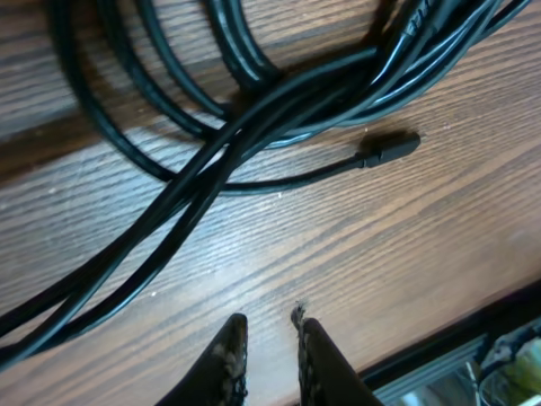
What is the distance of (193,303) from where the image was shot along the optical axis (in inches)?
6.86

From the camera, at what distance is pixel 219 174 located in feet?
0.347

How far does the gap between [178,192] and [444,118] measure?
0.398 feet

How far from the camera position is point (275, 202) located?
15.3cm

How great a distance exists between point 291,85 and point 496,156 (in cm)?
14.0

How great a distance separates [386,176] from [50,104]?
0.133 metres

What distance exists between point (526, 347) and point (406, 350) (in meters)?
0.125

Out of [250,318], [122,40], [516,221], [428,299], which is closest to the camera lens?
[122,40]

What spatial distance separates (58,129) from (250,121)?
2.13 inches

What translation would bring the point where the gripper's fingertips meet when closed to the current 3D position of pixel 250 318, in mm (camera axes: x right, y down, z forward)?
(-12, 29, 105)

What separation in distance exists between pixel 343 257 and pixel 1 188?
0.152 meters

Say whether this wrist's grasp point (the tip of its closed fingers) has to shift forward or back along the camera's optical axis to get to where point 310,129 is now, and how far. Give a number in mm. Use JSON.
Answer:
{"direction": "forward", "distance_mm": 25}

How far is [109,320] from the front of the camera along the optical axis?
6.30 inches

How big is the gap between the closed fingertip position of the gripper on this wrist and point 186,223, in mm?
37

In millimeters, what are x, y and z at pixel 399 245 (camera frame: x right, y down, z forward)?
(75, 25, 211)

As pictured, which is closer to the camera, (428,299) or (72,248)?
(72,248)

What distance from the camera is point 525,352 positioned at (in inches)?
13.57

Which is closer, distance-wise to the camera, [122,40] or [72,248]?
[122,40]

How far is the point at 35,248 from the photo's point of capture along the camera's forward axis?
0.124 m

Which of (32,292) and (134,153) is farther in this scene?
(32,292)

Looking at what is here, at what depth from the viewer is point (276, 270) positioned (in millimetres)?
182

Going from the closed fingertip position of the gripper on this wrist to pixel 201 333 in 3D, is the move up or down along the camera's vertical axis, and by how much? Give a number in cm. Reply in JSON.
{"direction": "down", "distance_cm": 3.4}

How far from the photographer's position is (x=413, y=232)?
0.208 metres

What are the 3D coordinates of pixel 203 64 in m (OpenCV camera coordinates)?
(-0.019, -0.040, 0.106)

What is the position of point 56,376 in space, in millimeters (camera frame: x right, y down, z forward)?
(-99, 80, 170)

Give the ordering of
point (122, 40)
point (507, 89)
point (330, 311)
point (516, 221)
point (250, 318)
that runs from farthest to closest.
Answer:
point (516, 221)
point (330, 311)
point (250, 318)
point (507, 89)
point (122, 40)

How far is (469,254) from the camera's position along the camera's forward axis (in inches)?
10.02
